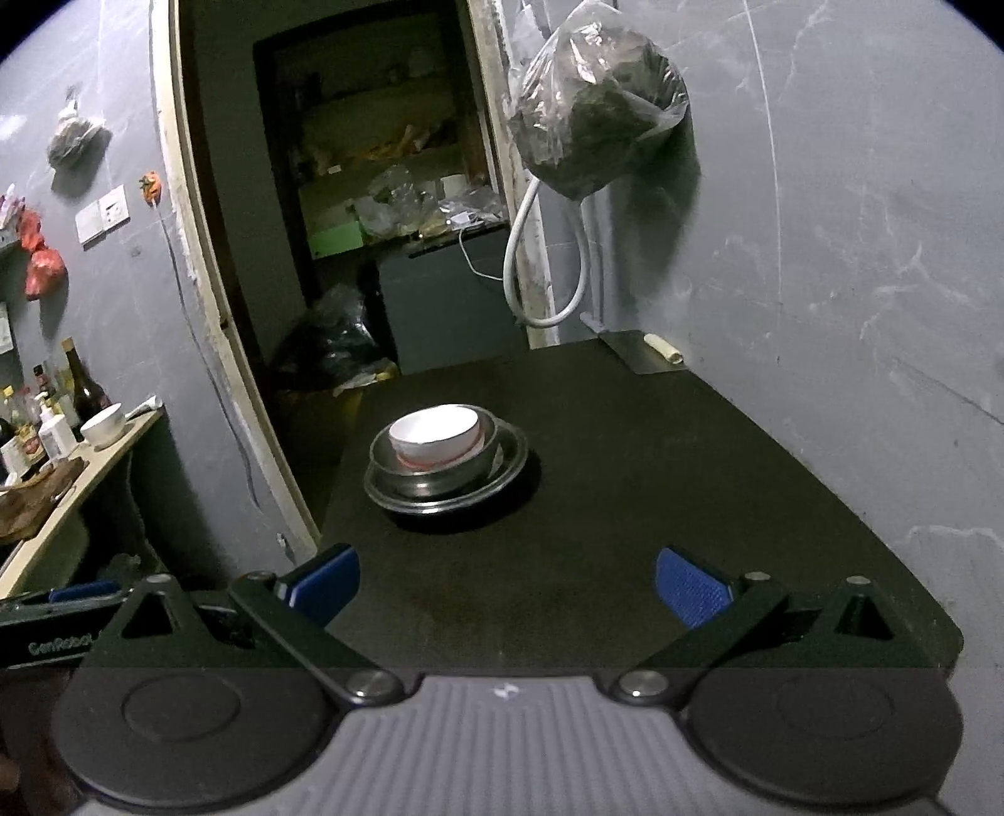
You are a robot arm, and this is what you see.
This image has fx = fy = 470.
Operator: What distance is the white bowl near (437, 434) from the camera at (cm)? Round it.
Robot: 42 cm
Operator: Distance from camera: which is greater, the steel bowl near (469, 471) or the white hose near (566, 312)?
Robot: the white hose
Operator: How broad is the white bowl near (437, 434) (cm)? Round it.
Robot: 8 cm
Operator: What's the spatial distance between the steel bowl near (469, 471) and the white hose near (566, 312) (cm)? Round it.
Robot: 61 cm
